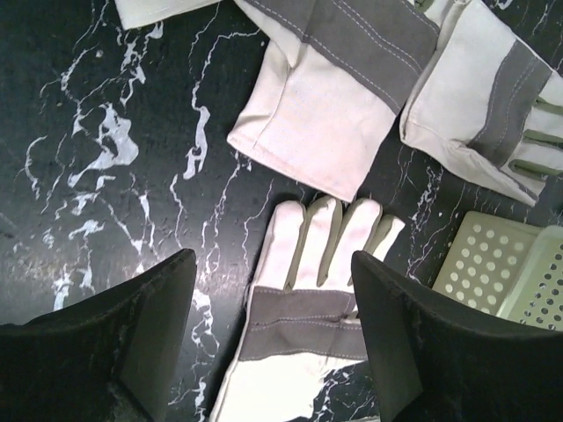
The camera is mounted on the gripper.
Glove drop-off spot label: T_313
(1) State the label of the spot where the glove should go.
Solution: The glove should go to the spot labelled T_313.
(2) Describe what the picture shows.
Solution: Several white and grey work gloves lie on a black surface with white marbling, next to part of a pale green perforated basket, with two dark gripper fingers at the bottom.
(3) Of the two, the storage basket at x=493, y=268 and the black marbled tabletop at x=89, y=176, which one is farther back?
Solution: The storage basket.
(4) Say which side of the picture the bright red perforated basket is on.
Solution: The perforated basket is on the right side, but it is pale green rather than bright red.
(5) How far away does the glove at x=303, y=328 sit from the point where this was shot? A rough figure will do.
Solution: Approximately 14 in.
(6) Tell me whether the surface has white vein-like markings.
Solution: Yes, the dark surface has white vein-like markings.
